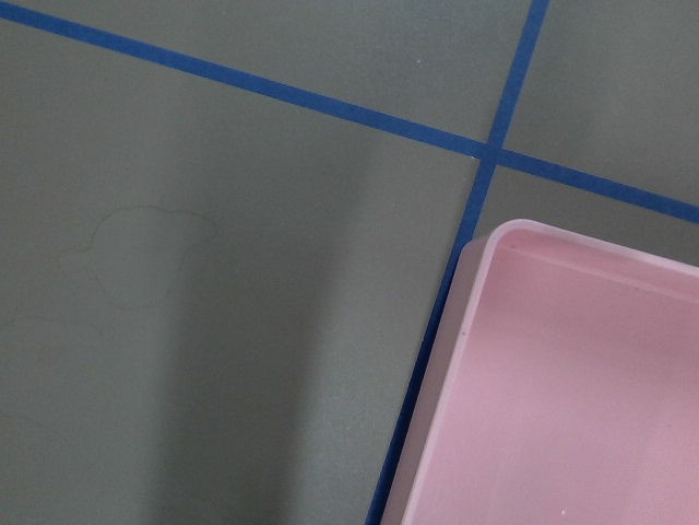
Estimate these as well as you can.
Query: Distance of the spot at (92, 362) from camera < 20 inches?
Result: Yes
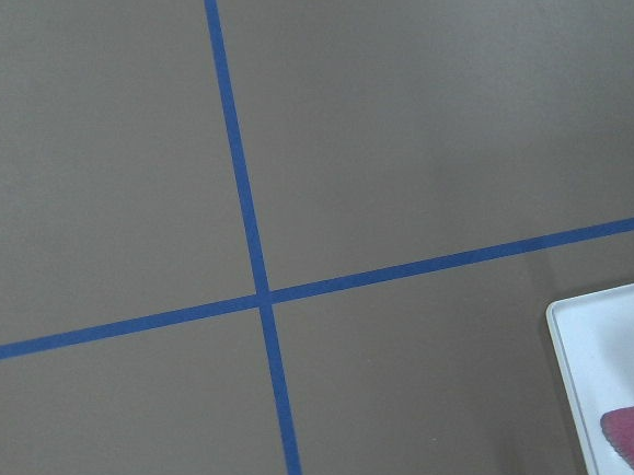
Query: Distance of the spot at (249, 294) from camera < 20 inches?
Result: Yes
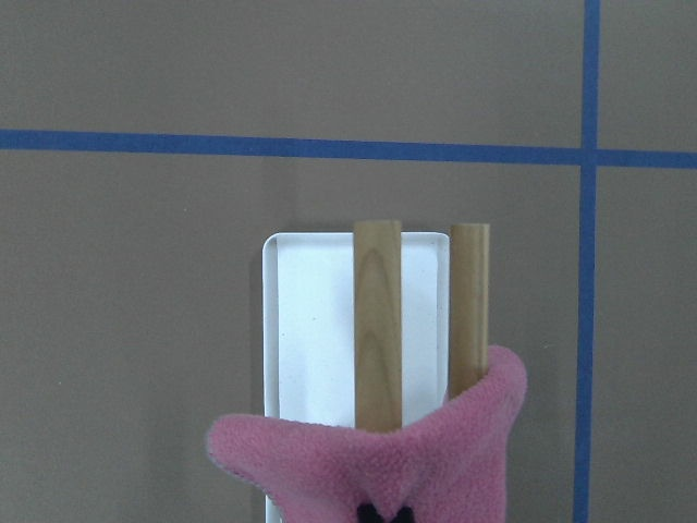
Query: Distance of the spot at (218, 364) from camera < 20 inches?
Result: Yes
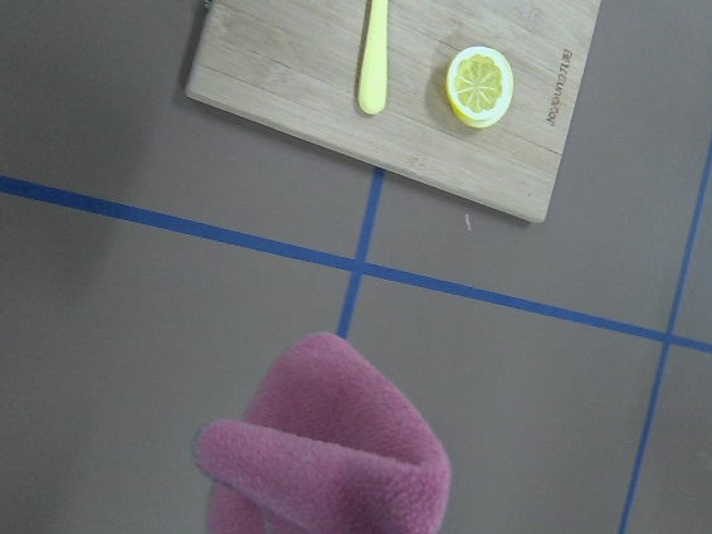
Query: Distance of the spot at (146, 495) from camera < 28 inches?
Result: Yes
